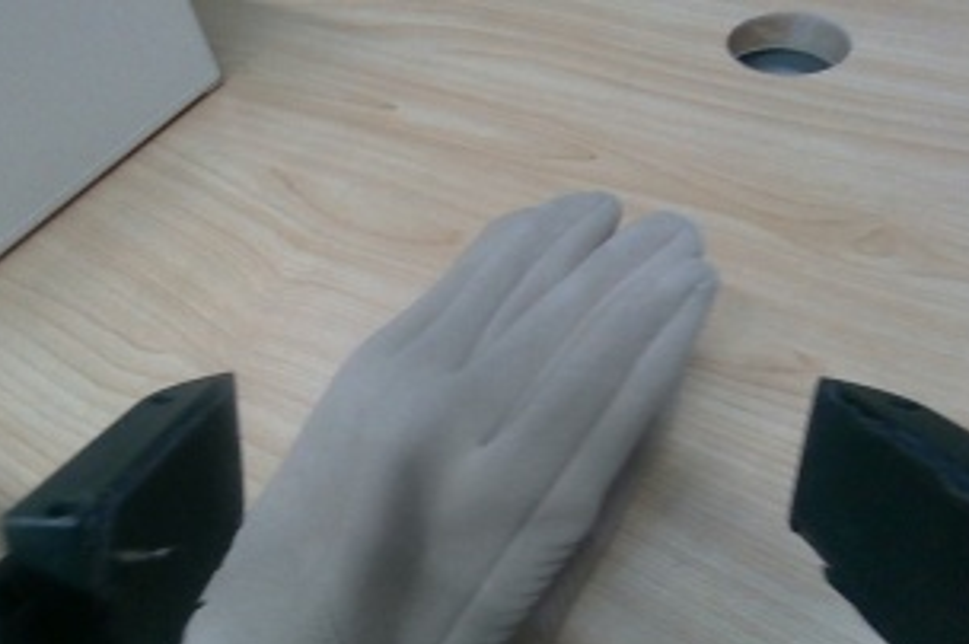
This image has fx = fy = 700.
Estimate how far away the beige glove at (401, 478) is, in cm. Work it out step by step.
True span ≈ 7.4 cm
Endpoints: (309, 419), (553, 575)
Apparent span = √((553 - 309)² + (575 - 419)²) = 290 px
Distance from the camera = focal length · true span / apparent span = 700 · 7.4 / 290 = 17.9 cm
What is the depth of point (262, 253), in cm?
26.9
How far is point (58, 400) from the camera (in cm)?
24.1
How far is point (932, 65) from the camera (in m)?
0.28
